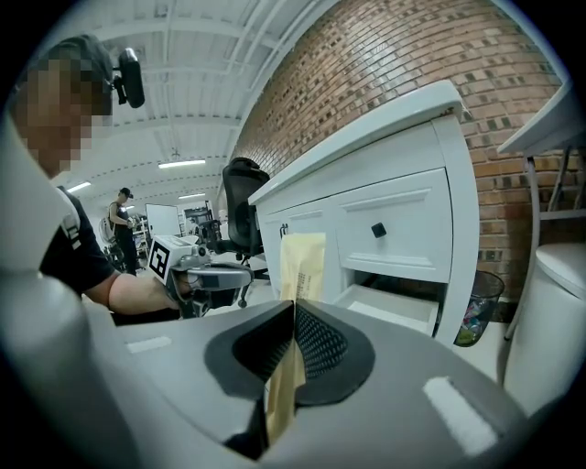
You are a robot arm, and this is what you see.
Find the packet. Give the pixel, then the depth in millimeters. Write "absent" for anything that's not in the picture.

301,263, 126 mm

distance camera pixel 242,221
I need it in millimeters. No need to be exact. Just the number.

1043

